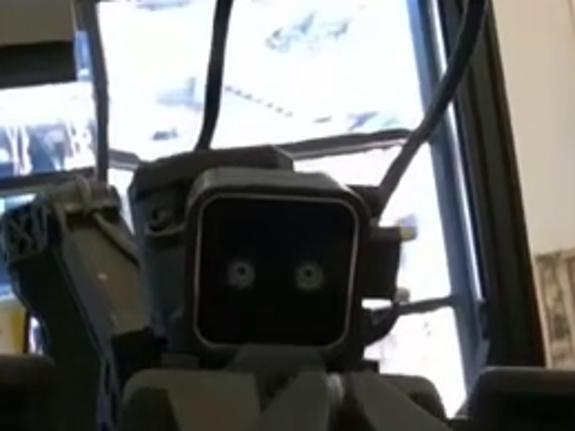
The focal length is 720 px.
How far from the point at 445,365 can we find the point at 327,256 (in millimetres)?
3654

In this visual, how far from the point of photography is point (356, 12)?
351.3cm

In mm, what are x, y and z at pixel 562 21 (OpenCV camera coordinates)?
(1293, -908, 3507)

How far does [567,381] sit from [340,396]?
0.361ft

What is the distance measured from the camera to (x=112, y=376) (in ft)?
0.946

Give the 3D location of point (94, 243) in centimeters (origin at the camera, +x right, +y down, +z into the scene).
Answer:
(-11.5, 1.7, 42.3)

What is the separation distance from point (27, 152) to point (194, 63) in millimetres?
853

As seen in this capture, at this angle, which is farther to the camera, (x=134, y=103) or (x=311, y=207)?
(x=134, y=103)

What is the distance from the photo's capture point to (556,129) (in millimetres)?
3480

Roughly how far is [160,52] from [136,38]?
122mm

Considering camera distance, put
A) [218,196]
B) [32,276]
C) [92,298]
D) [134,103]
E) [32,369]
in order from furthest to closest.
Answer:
1. [134,103]
2. [32,276]
3. [92,298]
4. [218,196]
5. [32,369]

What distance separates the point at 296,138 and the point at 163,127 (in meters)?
0.626

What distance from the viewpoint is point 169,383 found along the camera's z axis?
158 mm

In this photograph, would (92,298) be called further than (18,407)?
Yes

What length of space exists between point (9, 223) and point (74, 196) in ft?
0.244

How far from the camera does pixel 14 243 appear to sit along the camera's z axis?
492mm

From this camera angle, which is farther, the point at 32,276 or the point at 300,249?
the point at 32,276

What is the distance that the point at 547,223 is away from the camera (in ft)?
11.339

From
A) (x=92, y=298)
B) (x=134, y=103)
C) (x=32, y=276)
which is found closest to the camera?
(x=92, y=298)

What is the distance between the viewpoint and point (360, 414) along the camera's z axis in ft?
0.290

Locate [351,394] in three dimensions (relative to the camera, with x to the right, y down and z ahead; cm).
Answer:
(0.9, 2.4, 9.6)

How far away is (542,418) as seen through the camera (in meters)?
0.183

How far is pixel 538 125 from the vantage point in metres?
3.469
